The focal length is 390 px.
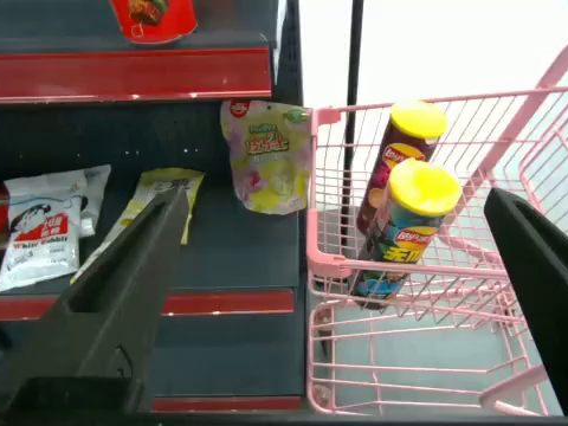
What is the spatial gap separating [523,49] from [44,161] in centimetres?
261.6

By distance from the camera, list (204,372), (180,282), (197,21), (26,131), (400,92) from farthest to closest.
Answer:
1. (400,92)
2. (204,372)
3. (26,131)
4. (180,282)
5. (197,21)

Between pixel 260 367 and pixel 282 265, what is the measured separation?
402mm

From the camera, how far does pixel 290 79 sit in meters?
0.668

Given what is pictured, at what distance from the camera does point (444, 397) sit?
100.4cm

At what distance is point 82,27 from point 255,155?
36.8 cm

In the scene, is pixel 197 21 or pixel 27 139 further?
pixel 27 139

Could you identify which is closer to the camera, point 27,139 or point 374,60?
point 27,139

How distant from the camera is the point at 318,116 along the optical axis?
23.61 inches

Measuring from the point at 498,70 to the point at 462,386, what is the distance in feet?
6.242

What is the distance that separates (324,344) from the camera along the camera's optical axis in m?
1.076

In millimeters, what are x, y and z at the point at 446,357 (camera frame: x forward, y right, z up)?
(1076, 460, -411)

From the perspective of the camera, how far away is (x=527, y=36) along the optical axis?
2401 millimetres

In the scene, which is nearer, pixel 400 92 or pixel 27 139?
pixel 27 139

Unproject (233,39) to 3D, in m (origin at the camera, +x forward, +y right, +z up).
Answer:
(0.338, -0.043, 0.150)

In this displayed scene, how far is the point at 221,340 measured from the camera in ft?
3.316

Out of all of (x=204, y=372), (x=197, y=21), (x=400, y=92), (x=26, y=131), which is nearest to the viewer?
(x=197, y=21)

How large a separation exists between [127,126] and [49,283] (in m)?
0.321

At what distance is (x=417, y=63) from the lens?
88.91 inches

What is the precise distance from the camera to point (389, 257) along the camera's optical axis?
41.3cm

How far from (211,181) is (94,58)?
49.3 centimetres

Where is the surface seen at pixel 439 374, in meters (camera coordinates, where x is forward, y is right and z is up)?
(1.047, 0.428, -0.446)

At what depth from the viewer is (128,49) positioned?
338mm
